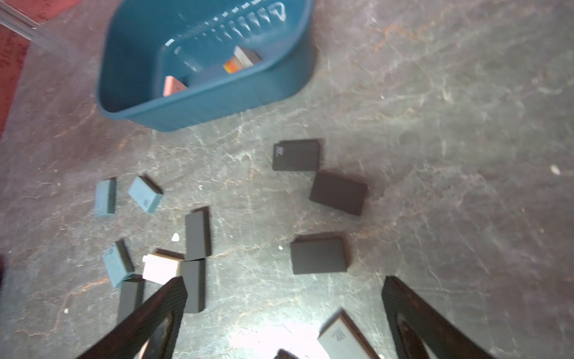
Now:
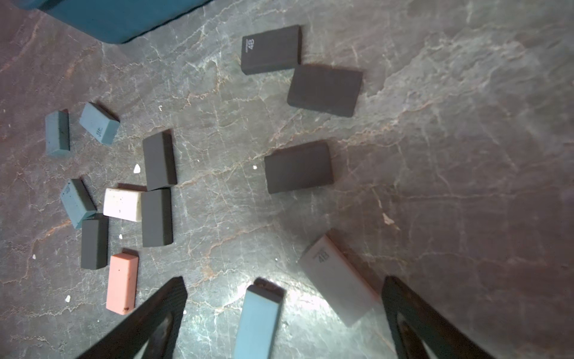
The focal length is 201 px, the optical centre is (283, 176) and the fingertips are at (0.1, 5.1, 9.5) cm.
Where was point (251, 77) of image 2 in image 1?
[279, 172]
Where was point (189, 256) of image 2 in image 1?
[219, 323]
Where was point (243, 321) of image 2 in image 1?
out of view
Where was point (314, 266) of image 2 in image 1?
[332, 344]
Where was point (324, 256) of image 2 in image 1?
[341, 336]
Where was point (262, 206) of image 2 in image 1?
[286, 282]
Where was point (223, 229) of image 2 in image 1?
[251, 300]
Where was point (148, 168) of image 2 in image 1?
[188, 241]
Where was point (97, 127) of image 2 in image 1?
[145, 199]
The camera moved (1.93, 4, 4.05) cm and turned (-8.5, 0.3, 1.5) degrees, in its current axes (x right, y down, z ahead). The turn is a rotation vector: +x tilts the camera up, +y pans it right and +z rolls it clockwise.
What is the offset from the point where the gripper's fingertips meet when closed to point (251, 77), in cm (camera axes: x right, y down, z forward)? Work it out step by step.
In image 1: (279, 172)
Lens distortion: small, but non-square pixels can throw off triangulation
Depth ≈ 16.0 cm
Right of the camera ≈ -2.5 cm
Down from the camera ≈ -7.3 cm
Offset = (right, down, depth) − fingertips = (-2.5, -7.3, 16.0) − (0.1, 5.1, 9.5) = (-2.6, -12.4, 6.5) cm
Would closing now pinch that exact spot? no
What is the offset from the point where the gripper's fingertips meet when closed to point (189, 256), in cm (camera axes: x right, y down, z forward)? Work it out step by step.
In image 1: (219, 323)
Lens distortion: small
With the camera's turn undone = (219, 323) rotated by (8.5, -0.3, -1.5) degrees = (227, 283)
Parallax in x = 227 − 189 = 38 px
Pixels from centre = 227 − 283 = -56 px
Depth = (focal length × move right − pixels from centre × move ahead) / parallax = (201 × 1.93 − (-56) × 4.05) / 38 = (387.93 − (-226.8)) / 38 = 614.73 / 38 = 16.2 cm
Right of the camera ≈ -7.6 cm
Down from the camera ≈ 6.0 cm
Offset = (right, down, depth) − fingertips = (-7.6, 6.0, 16.2) − (0.1, 5.1, 9.5) = (-7.7, 0.9, 6.7) cm
Would closing now pinch that exact spot? no
